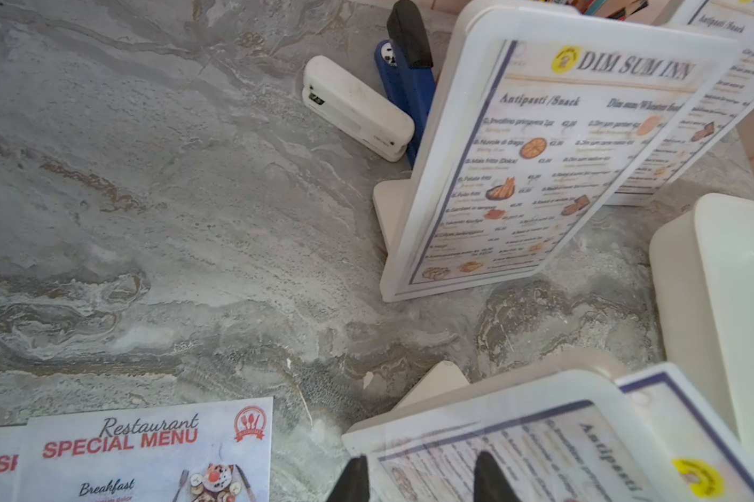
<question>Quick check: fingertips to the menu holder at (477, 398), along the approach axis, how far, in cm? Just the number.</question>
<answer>3.8</answer>
